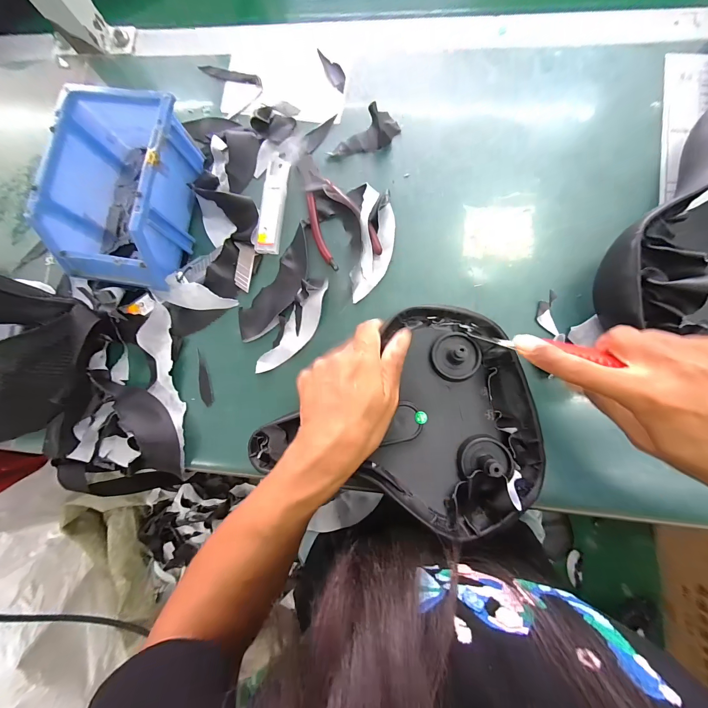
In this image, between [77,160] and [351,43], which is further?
[351,43]

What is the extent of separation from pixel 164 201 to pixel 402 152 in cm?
26.0

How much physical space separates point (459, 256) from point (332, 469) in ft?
0.827

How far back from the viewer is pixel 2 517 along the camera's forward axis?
25.14 inches

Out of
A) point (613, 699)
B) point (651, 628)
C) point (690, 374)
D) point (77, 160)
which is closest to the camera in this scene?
point (613, 699)

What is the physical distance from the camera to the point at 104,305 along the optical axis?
1.105 feet

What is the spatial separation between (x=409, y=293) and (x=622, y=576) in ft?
4.070

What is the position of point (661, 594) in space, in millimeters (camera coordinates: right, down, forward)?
(890, 696, 878)

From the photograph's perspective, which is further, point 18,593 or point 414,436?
point 18,593

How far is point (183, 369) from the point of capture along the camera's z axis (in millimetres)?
332

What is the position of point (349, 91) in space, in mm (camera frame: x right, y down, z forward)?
(-6, -308, 356)

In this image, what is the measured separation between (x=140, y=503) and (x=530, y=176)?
0.883 metres

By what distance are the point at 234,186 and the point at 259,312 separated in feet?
0.499

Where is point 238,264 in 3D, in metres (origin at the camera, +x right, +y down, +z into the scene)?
(-0.129, -0.100, 0.339)

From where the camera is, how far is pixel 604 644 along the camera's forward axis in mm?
143

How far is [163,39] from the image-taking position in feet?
1.310

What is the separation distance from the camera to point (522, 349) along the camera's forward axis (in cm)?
22.0

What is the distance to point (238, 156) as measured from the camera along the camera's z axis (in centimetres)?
34.7

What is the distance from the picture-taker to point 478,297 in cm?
32.0

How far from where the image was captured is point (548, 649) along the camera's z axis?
140 millimetres

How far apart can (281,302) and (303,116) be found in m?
0.224

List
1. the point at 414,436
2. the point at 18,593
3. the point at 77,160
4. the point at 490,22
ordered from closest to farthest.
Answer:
1. the point at 414,436
2. the point at 77,160
3. the point at 490,22
4. the point at 18,593

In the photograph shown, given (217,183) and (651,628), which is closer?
(217,183)
